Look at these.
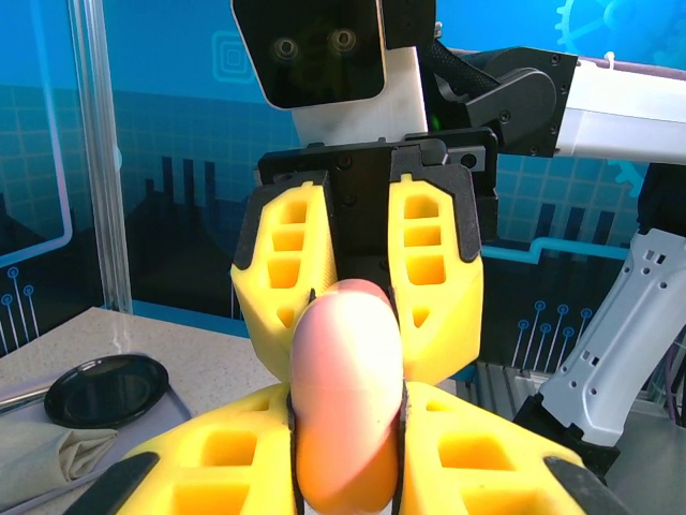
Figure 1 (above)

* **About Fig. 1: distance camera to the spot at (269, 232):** 131 mm
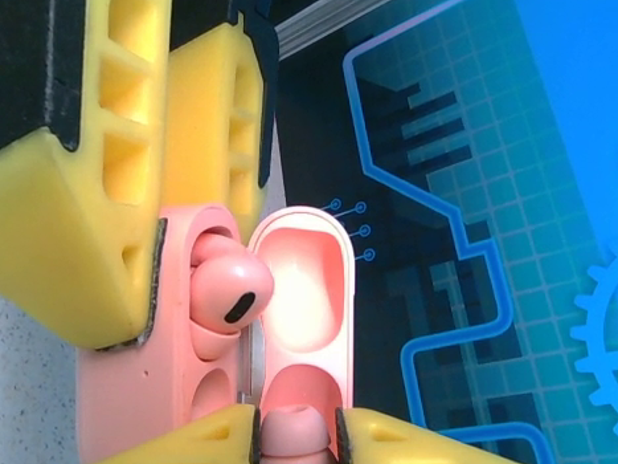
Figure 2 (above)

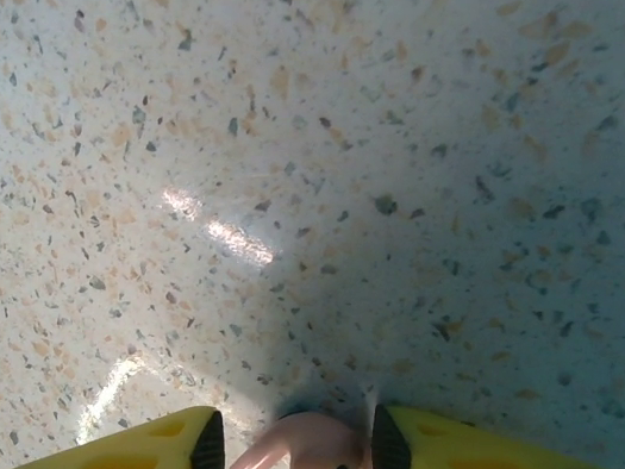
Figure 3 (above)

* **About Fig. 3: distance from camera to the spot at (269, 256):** 90 mm
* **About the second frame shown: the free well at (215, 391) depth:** 99 mm
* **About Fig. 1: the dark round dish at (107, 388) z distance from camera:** 584 mm
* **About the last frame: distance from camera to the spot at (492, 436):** 74 mm
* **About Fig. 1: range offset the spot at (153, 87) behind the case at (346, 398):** 651 mm
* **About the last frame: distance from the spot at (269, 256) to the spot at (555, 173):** 50 mm
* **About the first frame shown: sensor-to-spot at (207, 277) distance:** 822 mm
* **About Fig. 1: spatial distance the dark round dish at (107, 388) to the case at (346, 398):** 634 mm
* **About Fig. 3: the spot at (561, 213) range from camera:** 72 mm
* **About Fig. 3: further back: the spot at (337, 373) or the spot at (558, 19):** the spot at (337, 373)
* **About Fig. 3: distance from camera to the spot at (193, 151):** 89 mm
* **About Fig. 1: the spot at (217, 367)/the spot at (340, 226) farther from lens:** the spot at (217, 367)
